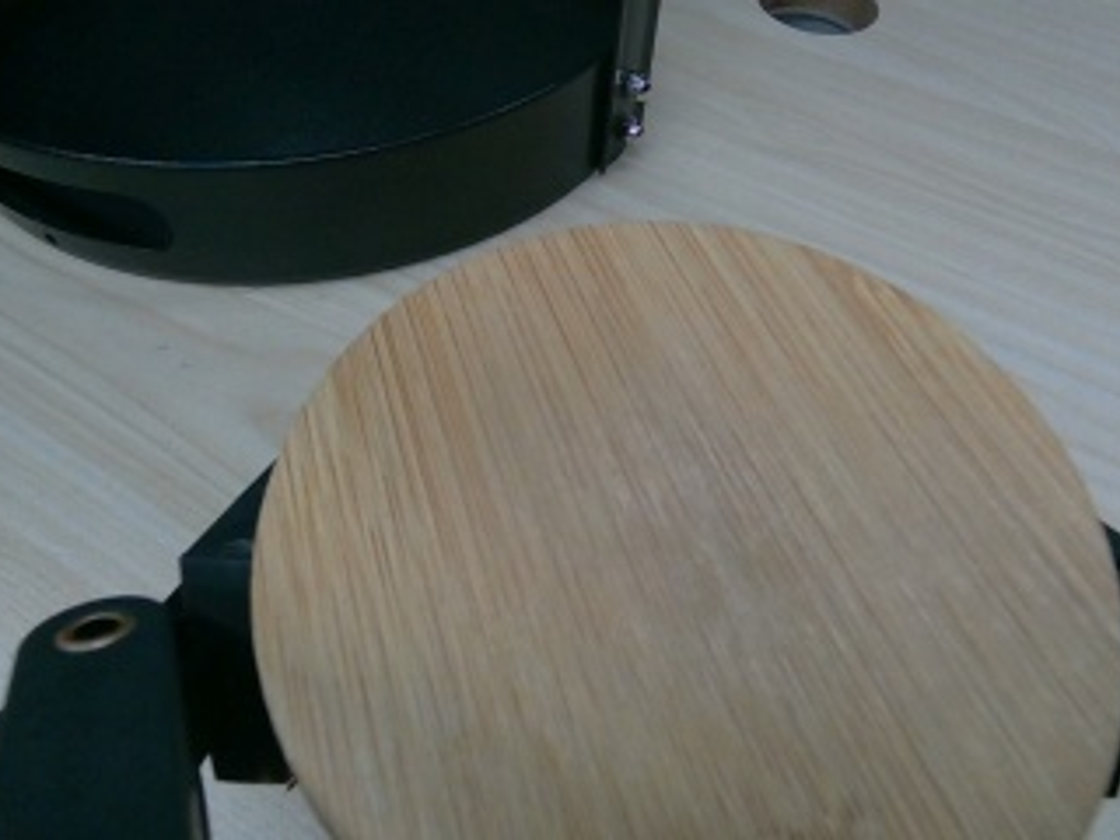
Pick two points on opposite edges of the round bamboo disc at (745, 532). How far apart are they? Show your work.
Physical span ~ 7.7 cm
Endpoints: (260, 532), (1104, 532)
Apparent span = 1104 - 260 = 844 px
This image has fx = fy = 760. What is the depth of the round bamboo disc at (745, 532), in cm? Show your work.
Depth = focal length * physical span / apparent span = 760 * 7.7 / 844 = 6.9 cm
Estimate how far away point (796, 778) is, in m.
0.06
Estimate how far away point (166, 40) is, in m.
0.28
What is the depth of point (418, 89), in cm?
26.4
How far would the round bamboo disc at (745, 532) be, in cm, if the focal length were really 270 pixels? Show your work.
Depth = focal length * physical span / apparent span = 270 * 7.7 / 844 = 2.5 cm
